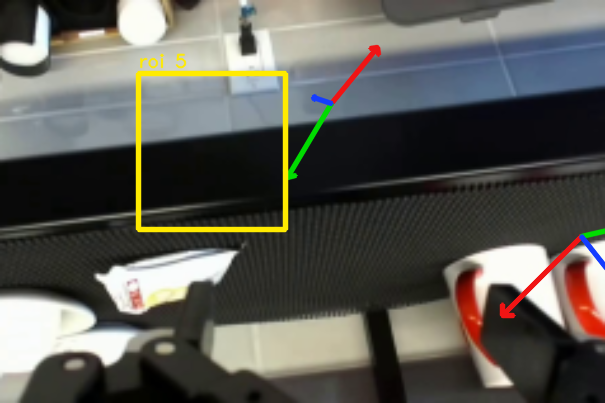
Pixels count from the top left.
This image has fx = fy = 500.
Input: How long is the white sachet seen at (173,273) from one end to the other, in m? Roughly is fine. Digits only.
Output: 0.08
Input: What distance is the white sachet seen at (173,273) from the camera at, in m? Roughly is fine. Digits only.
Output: 0.33
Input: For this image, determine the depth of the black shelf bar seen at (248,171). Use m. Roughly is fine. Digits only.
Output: 0.29
